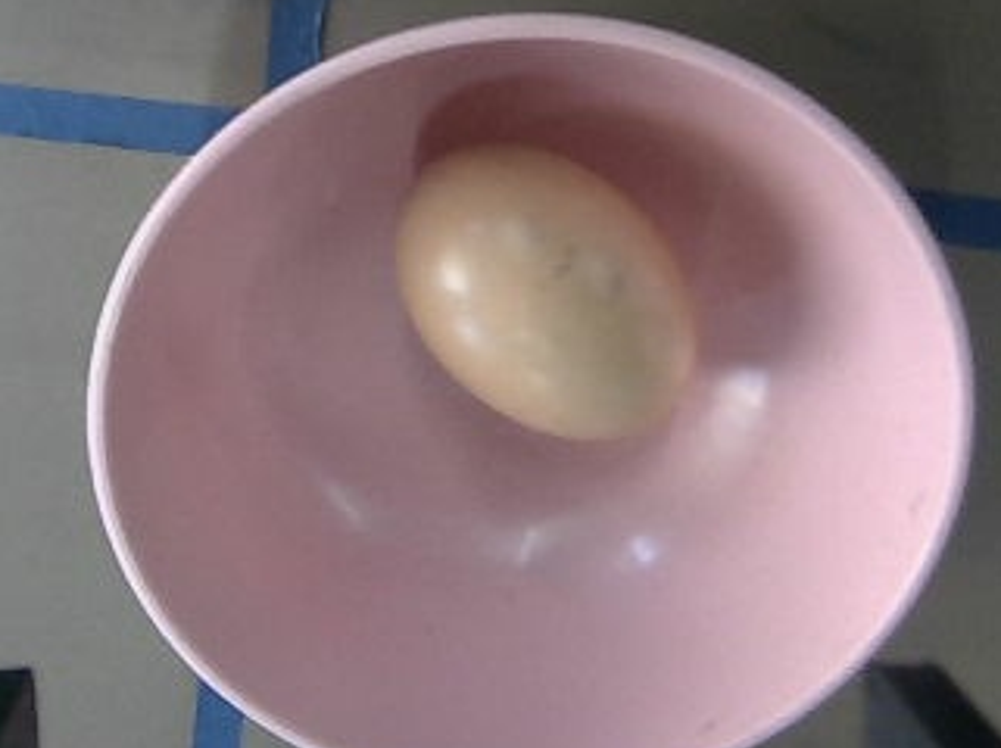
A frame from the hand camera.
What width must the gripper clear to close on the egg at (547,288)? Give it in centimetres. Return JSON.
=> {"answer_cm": 5.6}
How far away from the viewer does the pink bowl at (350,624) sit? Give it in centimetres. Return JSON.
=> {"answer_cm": 26.0}
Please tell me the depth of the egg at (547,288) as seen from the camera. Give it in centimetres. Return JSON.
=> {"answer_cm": 23.9}
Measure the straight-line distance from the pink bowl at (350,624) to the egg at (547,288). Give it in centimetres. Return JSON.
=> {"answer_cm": 7.3}
